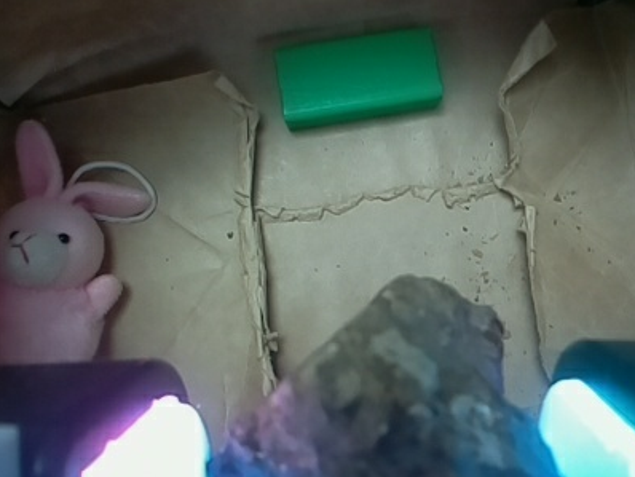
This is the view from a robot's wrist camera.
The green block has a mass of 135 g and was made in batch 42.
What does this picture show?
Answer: A pink toy bunny, a green rectangular block and a rough, rock-like lump lie on creased brown paper, with glowing gripper fingers at the bottom corners.
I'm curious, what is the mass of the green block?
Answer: The green block has a mass of 135 g.
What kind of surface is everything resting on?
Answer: Creased brown paper
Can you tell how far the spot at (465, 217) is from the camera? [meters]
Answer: 0.213
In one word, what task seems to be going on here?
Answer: Grasping
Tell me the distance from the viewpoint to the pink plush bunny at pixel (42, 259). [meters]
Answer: 0.189
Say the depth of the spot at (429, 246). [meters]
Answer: 0.213
